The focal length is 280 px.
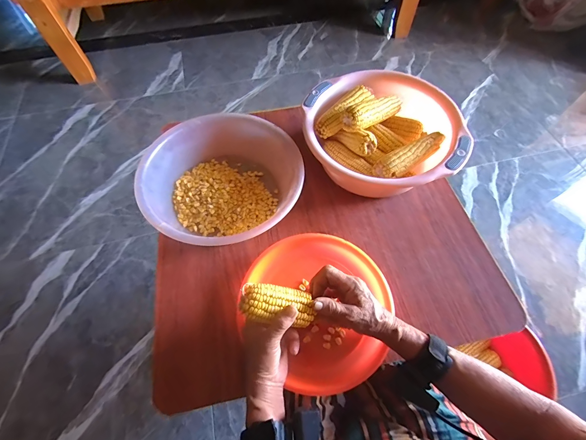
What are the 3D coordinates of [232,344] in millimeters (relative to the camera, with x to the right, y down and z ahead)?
(-93, 190, 436)

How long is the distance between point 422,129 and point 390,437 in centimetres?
57.0

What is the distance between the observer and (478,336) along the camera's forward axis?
449 mm

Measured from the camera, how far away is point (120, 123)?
1338mm

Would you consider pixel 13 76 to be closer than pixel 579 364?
No

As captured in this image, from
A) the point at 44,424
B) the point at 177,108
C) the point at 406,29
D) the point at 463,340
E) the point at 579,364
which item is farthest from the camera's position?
the point at 406,29

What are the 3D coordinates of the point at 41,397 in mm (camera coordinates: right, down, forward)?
(-689, 486, 781)

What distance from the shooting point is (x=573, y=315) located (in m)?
1.013

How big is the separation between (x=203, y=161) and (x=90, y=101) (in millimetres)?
1166

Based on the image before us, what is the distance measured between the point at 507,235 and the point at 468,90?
3.383 ft

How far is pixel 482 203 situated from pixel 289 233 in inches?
43.91

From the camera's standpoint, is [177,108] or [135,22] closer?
[177,108]

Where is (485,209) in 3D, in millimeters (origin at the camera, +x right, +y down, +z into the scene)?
(843, -47, 1246)

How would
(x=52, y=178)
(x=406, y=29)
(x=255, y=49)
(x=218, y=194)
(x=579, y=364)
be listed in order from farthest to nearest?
(x=406, y=29)
(x=255, y=49)
(x=52, y=178)
(x=579, y=364)
(x=218, y=194)

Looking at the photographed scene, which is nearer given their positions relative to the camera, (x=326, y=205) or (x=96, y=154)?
(x=326, y=205)

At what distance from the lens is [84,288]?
928mm

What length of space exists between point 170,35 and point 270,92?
0.791 meters

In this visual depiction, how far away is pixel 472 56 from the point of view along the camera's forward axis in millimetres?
2160

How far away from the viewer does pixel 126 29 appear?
1738 millimetres

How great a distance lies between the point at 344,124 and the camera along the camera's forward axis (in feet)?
1.788

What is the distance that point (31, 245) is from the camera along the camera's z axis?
1017 mm

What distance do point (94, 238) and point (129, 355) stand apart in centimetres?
45.6

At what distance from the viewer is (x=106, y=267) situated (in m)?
0.976
